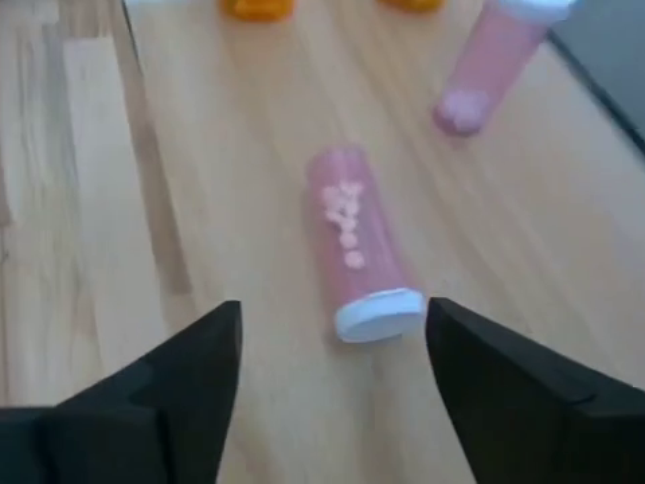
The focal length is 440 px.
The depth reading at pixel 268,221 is sixteen centimetres.
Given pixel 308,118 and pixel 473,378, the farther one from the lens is pixel 308,118.
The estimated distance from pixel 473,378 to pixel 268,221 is ten centimetres.
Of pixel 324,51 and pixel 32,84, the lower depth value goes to pixel 324,51.
